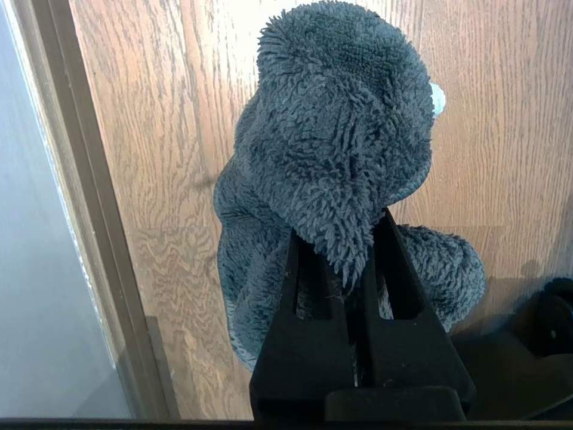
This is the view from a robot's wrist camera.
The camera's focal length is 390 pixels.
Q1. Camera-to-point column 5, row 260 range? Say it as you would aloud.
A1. three hundred eighty-eight millimetres

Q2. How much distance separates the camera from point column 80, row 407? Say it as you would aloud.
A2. five hundred four millimetres

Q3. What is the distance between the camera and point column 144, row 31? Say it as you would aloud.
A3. four hundred forty-four millimetres

